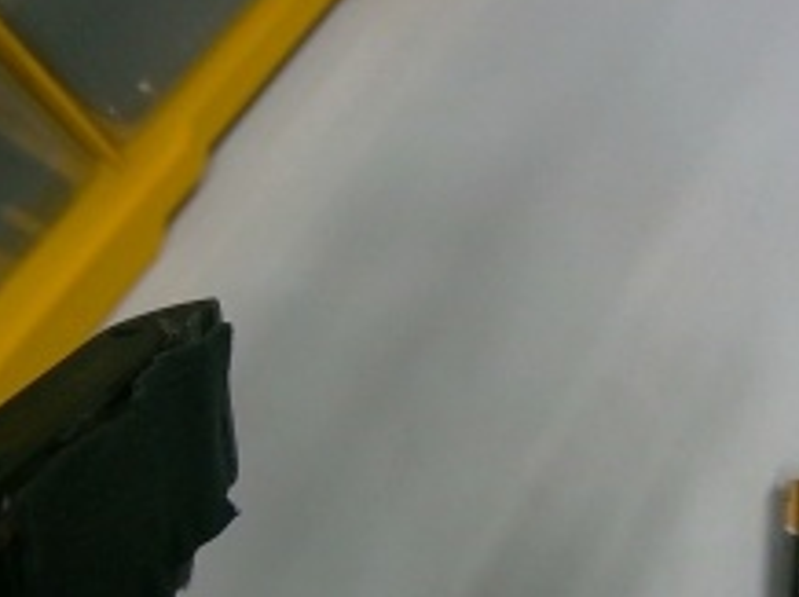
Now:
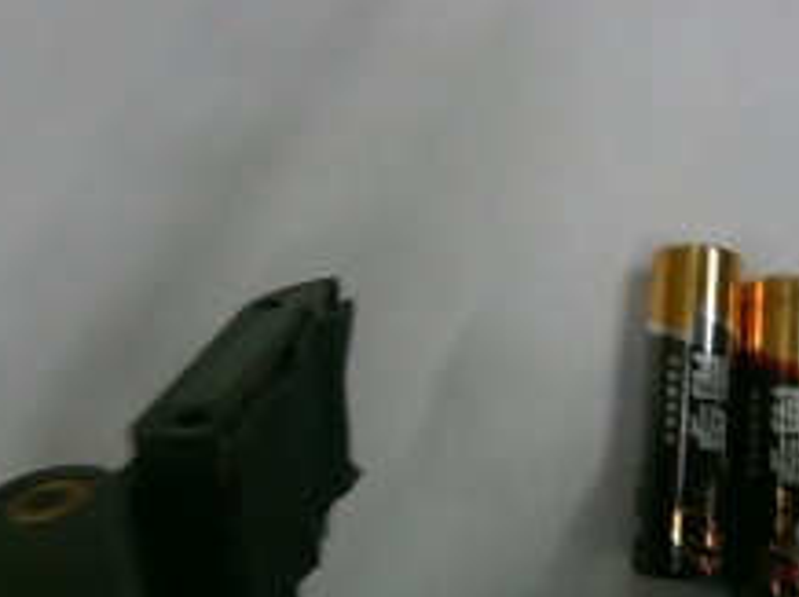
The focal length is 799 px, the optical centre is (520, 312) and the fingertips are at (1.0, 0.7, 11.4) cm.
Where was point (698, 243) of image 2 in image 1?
out of view
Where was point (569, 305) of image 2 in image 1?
[733, 511]
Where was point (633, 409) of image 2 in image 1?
[778, 581]
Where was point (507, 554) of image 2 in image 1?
out of view
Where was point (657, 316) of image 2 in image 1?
[792, 523]
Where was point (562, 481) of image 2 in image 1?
out of view
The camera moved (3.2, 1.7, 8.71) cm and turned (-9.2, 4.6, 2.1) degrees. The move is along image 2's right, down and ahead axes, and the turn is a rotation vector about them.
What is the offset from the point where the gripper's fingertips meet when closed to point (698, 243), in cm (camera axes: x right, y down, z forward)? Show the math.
Same point in image 1: out of view, so can't triangulate
Estimated depth ≈ 12.2 cm
Right of the camera = (x − centre x) × depth ÷ focal length = (698 − 520) × 12.2 ÷ 799 = 2.7 cm
Down from the camera = (y − centre y) × depth ÷ focal length = (243 − 312) × 12.2 ÷ 799 = -1.1 cm
From the fingertips = (right, down, depth) − fingertips = (2.7, -1.1, 12.2) − (1.0, 0.7, 11.4) = (1.7, -1.8, 0.8) cm
Is that point where the fingertips would close? maybe
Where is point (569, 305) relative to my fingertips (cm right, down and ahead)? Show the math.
Same point in image 1: (733, 511)
Lens distortion: small
Corrected for the turn = (733, 511) rotated by (9.2, -4.6, -2.1) degrees = (666, 370)
Disparity in x = 666 − 569 = 97 px
Pixels from centre = 666 − 520 = 146 px
Depth = (focal length × move right − pixels from centre × move ahead) ÷ disparity = (799 × 3.2 − 146 × 8.71) ÷ 97 = (2556.8 − 1271.66) ÷ 97 = 1285.14 ÷ 97 = 13.2 cm
Right of the camera = (x − centre x) × depth ÷ focal length = (569 − 520) × 13.2 ÷ 799 = 0.8 cm
Down from the camera = (y − centre y) × depth ÷ focal length = (305 − 312) × 13.2 ÷ 799 = -0.1 cm
From the fingertips = (right, down, depth) − fingertips = (0.8, -0.1, 13.2) − (1.0, 0.7, 11.4) = (-0.2, -0.8, 1.8) cm
Is that point where the fingertips would close? no
